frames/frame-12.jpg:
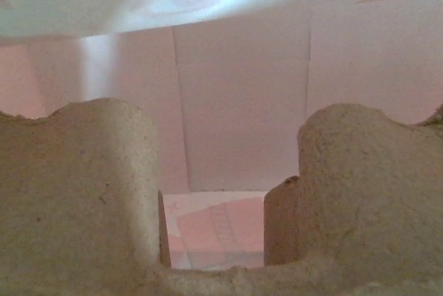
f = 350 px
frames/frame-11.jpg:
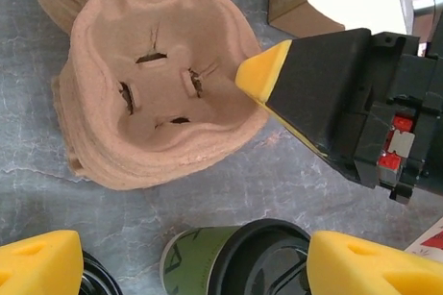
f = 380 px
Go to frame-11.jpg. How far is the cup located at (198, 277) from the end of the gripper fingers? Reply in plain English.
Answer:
The cup located at (198, 277) sits 15.7 centimeters from the gripper's fingertips.
